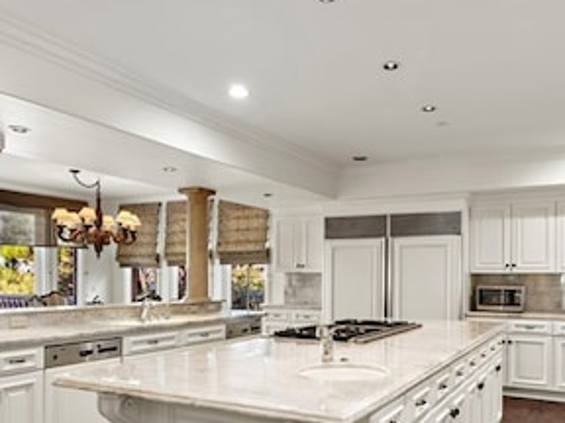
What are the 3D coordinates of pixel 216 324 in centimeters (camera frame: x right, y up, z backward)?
(-60, -111, -492)

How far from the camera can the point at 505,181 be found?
5.14 metres

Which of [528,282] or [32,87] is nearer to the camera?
[32,87]

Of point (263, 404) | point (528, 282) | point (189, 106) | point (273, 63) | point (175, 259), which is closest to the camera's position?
point (263, 404)

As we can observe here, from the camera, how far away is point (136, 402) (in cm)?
204

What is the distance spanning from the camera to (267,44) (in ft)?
9.96

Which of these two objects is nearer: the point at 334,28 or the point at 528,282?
the point at 334,28

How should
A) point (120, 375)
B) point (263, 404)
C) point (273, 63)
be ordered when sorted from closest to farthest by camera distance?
1. point (263, 404)
2. point (120, 375)
3. point (273, 63)

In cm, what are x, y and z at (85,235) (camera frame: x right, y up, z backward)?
(-184, -28, -518)

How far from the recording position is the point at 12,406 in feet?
10.4

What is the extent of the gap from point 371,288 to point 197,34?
150 inches

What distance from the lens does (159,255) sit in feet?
26.7

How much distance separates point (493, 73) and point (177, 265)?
5864 mm

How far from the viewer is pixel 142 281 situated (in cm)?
849

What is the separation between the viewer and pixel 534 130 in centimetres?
438

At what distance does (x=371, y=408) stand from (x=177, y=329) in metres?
3.15

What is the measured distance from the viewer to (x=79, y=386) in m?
1.89

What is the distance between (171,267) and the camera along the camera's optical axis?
8.08m

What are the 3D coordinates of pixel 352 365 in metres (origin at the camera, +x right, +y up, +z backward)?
(0.32, -0.69, -2.18)

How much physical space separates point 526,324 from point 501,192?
4.81 ft

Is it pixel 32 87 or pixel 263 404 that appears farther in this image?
pixel 32 87

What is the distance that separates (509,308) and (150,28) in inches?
180

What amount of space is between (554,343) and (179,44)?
4422mm
